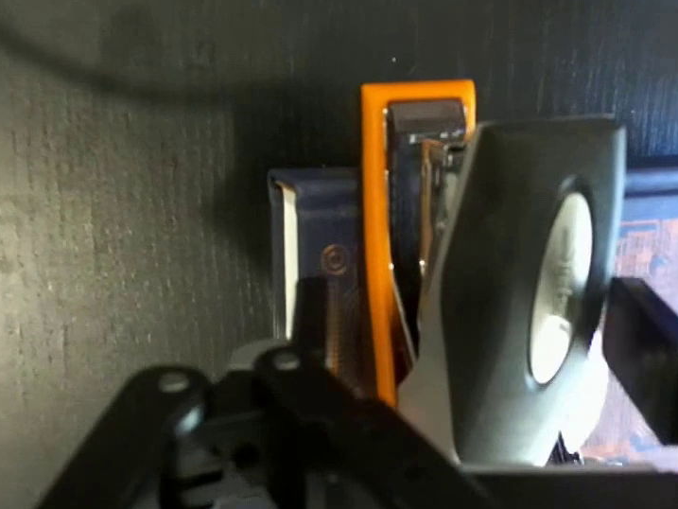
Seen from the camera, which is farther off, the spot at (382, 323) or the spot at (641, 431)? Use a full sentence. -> In this photo, of the spot at (382, 323) and the spot at (641, 431), the more distant one is the spot at (641, 431).
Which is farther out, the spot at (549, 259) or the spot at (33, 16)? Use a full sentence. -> Measured from the camera, the farther of the spot at (549, 259) and the spot at (33, 16) is the spot at (33, 16).
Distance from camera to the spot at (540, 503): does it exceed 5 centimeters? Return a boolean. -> True
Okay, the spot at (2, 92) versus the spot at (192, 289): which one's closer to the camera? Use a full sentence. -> For the spot at (2, 92) versus the spot at (192, 289), closer to the camera is the spot at (2, 92).
